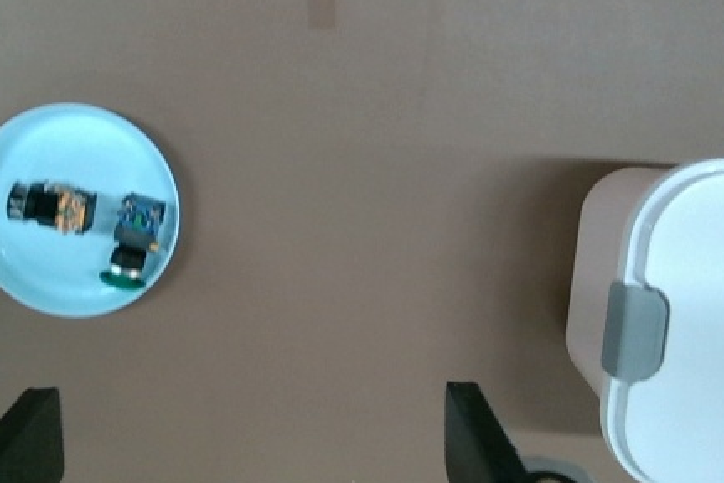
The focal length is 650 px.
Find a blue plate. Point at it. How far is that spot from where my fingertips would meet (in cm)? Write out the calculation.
Where the fingertips would meet: at (257, 397), depth: about 16.4 cm
Blue plate: at (86, 148), depth: about 56.5 cm
Forward = object depth - fingertip depth = 56.5 - 16.4 = 40.1 cm
Right of the fingertips: about -17.4 cm
Down from the fingertips: about -6.5 cm
Straight-line distance = sqrt(forward^2 + right^2 + down^2) = sqrt(40.1^2 + (-17.4)^2 + (-6.5)^2) = 44.2 cm
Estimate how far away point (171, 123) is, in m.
0.566
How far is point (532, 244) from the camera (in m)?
0.579
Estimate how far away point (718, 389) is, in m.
0.430
